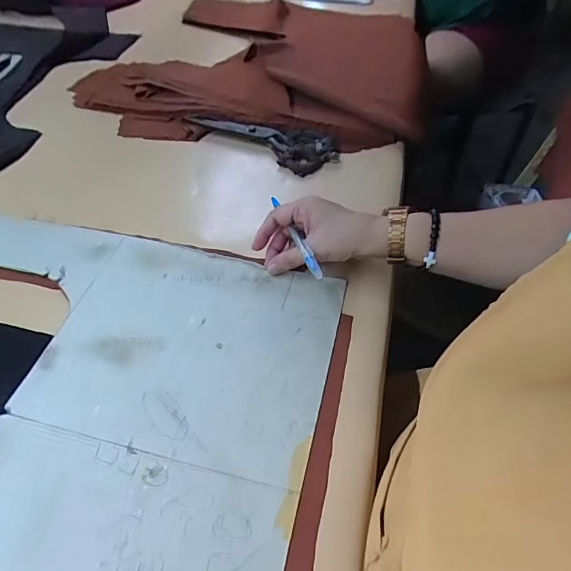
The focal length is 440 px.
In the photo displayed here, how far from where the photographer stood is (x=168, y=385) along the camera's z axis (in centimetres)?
39.5

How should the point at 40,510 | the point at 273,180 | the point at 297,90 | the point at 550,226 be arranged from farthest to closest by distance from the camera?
1. the point at 297,90
2. the point at 273,180
3. the point at 550,226
4. the point at 40,510

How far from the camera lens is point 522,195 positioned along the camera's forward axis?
0.836 metres

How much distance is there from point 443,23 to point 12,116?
884mm

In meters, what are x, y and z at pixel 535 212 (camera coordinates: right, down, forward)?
(0.223, -0.065, 0.393)

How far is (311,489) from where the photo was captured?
13.21 inches

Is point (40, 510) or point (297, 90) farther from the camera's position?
point (297, 90)

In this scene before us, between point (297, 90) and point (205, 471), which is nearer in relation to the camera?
point (205, 471)

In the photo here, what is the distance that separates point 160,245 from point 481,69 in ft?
3.076

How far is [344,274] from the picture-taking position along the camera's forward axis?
1.551 feet

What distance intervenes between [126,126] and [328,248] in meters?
0.412

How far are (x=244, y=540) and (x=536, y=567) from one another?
221 millimetres

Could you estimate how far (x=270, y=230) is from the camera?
1.532ft

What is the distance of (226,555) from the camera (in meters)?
0.310

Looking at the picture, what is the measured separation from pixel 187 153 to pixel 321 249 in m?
0.262

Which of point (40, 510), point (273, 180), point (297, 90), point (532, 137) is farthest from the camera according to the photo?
point (532, 137)

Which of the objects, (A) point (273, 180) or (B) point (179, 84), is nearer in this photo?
(A) point (273, 180)

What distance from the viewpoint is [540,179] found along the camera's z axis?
869 millimetres

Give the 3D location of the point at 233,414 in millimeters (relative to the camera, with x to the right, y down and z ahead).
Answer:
(-45, 111, 377)

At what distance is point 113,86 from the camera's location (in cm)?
71.1

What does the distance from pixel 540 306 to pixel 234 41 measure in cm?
87.4

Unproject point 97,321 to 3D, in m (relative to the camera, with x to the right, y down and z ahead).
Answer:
(-0.184, 0.035, 0.430)

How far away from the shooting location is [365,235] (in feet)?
1.416
